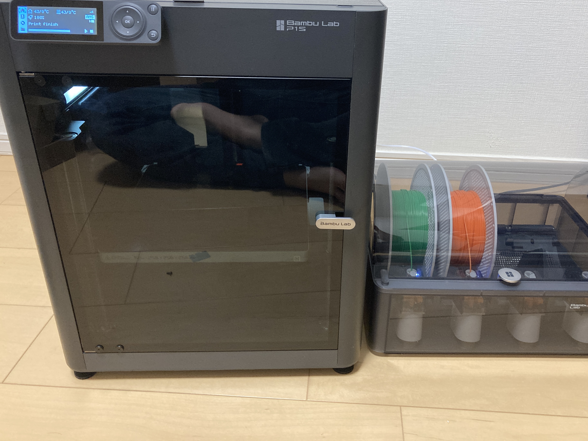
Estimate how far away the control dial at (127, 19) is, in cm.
47.6
